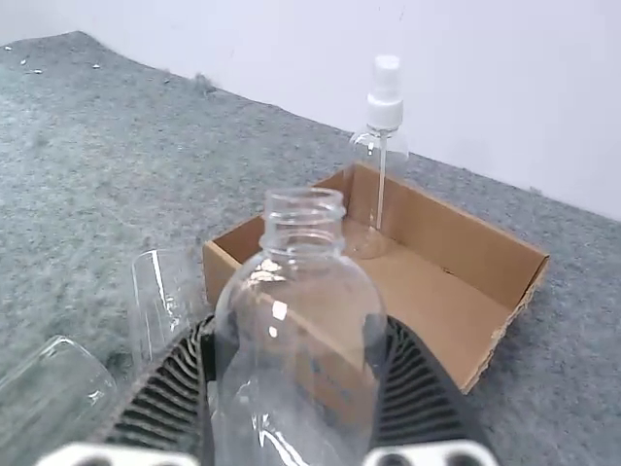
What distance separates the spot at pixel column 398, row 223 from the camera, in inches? 15.3
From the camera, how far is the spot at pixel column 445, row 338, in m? 0.332
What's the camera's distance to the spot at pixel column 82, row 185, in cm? 43.6
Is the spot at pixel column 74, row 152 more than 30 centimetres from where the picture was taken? yes
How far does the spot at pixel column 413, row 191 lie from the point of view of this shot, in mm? 363
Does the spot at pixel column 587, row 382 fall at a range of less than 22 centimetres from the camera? no
